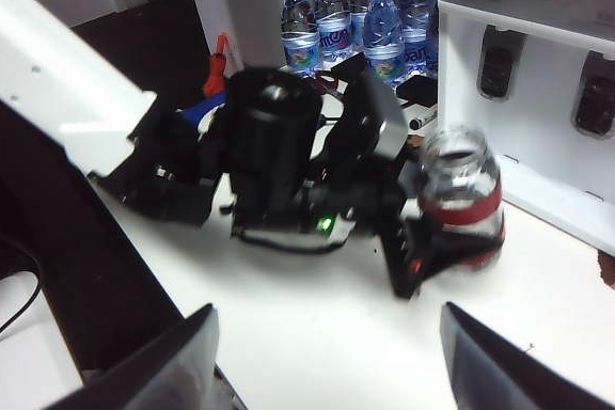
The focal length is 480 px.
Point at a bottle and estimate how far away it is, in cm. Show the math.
Location: (300, 38)
Edge pixels: (281, 28), (316, 25)
Apparent size = sqrt((316 - 281)^2 + (28 - 25)^2) = 35 px
True size: about 6.0 cm
Depth = focal length * true size / apparent size = 480 * 6.0 / 35 = 82.3 cm
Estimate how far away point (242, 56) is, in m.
2.17
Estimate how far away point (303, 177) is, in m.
0.34
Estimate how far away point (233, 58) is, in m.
2.21
